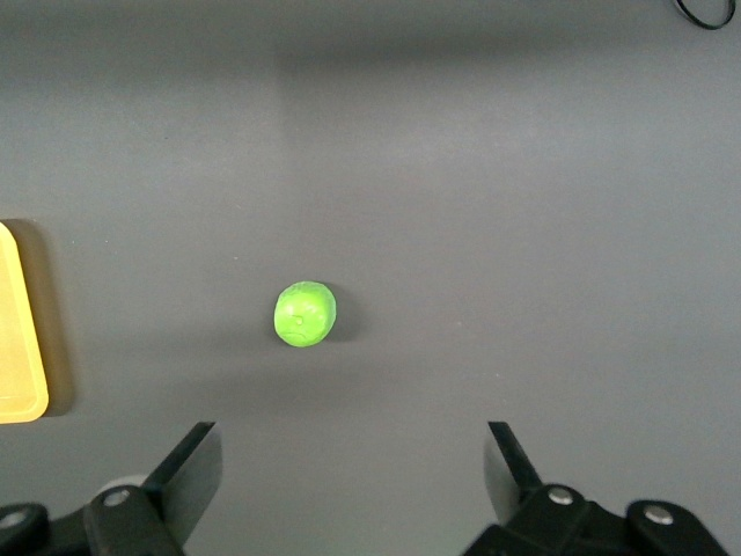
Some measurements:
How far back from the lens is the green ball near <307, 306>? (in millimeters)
Close to 500 mm.
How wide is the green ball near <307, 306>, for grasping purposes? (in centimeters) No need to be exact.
Somewhere near 7 cm.
